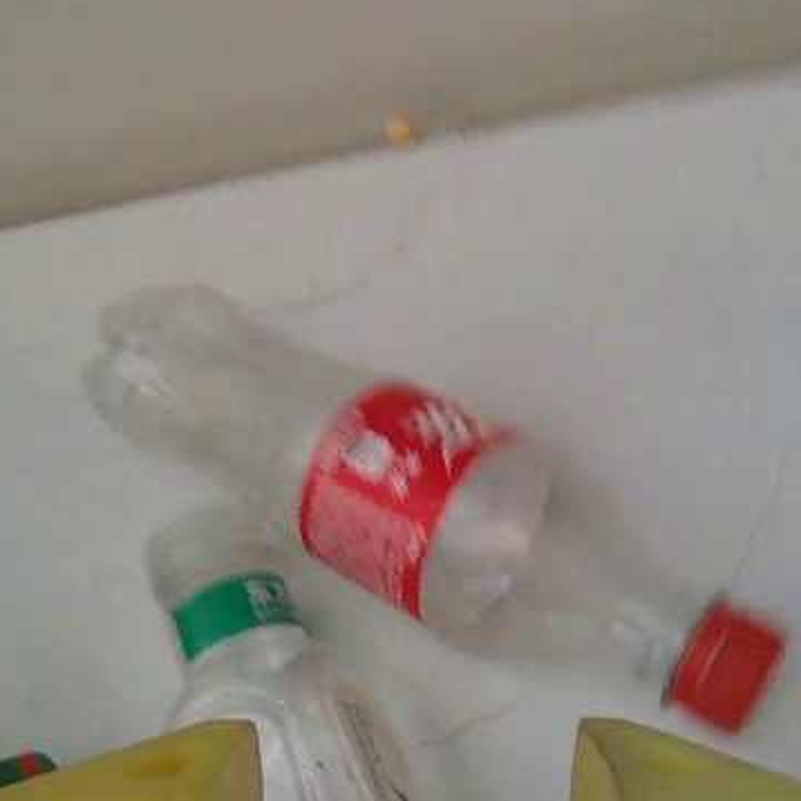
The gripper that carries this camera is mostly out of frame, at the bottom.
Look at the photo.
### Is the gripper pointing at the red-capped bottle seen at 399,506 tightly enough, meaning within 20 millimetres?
nope

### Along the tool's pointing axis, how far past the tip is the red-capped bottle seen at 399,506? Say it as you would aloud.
one hundred thirty-one millimetres

